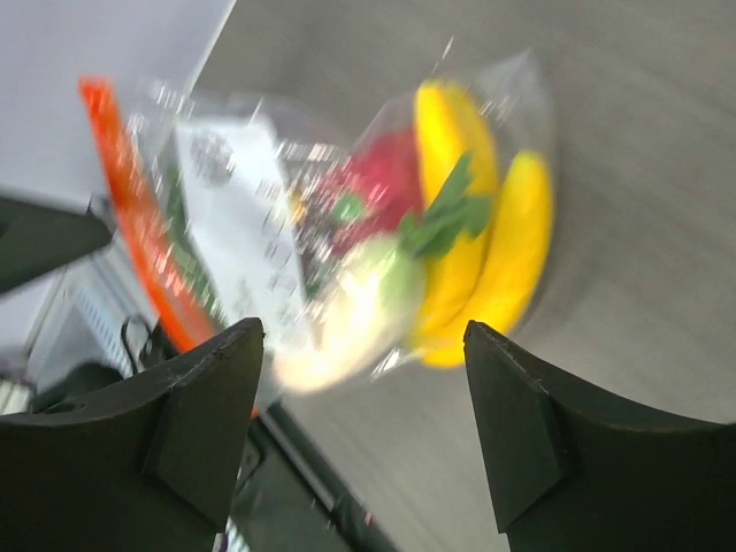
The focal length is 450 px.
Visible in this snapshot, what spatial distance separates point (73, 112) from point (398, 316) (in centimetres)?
47.6

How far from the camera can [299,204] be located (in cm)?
23.4

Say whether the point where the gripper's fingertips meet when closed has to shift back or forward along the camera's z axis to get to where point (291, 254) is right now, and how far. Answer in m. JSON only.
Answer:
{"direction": "forward", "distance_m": 0.085}

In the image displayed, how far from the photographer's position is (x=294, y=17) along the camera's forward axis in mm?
423

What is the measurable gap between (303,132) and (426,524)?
1.160ft

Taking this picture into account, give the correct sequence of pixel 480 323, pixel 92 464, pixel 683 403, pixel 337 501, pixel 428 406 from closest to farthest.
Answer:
pixel 92 464, pixel 480 323, pixel 683 403, pixel 428 406, pixel 337 501

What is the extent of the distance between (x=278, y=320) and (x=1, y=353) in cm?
63.8

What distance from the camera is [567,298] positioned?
12.04 inches

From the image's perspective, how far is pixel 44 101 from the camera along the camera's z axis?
47.4 centimetres

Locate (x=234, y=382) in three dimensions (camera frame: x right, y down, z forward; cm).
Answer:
(-3.6, 2.9, 12.0)

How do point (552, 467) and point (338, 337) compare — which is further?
point (338, 337)

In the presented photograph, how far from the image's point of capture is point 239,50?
45.9 centimetres

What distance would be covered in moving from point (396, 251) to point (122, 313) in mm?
447

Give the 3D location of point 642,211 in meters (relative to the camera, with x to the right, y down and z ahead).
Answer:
(0.173, -0.041, 0.284)

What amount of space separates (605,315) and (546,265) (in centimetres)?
5.0

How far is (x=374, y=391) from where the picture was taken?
38.0 centimetres

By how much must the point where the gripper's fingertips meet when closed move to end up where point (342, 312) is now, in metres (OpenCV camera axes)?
(-0.012, 0.002, 0.098)

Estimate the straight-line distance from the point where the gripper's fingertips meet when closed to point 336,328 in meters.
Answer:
0.103

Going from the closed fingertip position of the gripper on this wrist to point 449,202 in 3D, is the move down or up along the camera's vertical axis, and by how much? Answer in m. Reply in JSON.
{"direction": "up", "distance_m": 0.057}

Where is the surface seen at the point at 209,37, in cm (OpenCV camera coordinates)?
(-18.5, -27.5, 51.6)

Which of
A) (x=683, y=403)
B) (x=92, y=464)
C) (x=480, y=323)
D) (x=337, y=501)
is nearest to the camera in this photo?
(x=92, y=464)

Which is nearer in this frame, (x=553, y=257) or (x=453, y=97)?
(x=453, y=97)

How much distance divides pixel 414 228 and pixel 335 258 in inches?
1.80

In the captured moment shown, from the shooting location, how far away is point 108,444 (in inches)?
2.50

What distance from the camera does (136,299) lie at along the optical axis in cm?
54.0

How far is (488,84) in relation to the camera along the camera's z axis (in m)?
0.333
